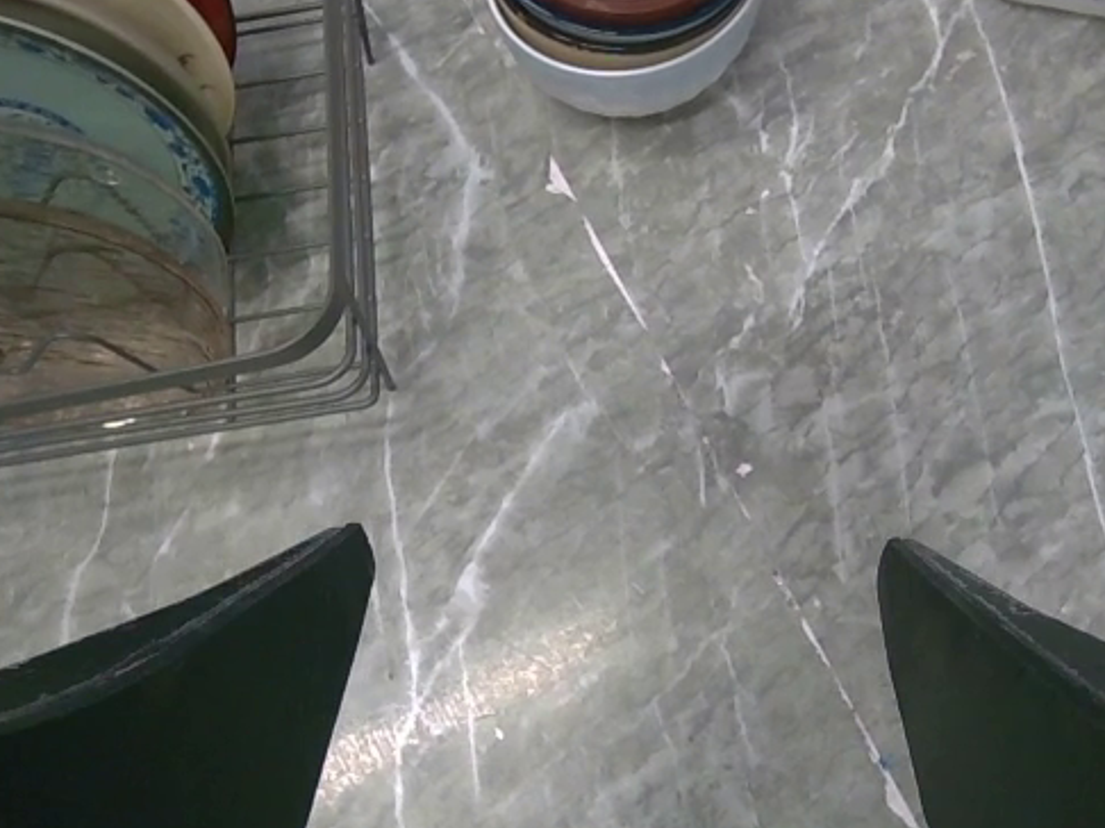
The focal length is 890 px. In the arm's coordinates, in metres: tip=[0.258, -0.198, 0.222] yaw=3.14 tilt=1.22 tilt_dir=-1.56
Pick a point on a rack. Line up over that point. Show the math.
Rack: at (303, 283)
Where the gripper would land: (657, 673)
Offset right in the image ~ -0.164 m
Offset up in the image ~ 0.171 m
Image right, in the arm's axes = (cos(yaw), sin(yaw)) = (cos(3.14), sin(3.14)) = (-1.000, 0.002)
Image up, in the arm's axes = (-sin(yaw), cos(yaw)) = (-0.002, -1.000)
Move = offset right * image right + offset up * image up = -0.164 * (-1.000, 0.002) + 0.171 * (-0.002, -1.000) = (0.164, -0.171) m
New position = tip + move = (0.258, -0.198) + (0.164, -0.171) = (0.422, -0.369) m
Length of the move = sqrt(0.164**2 + (-0.171)**2) = 0.237 m
Lined up already (within 0.02 m)? 0.237 >= 0.02, so no
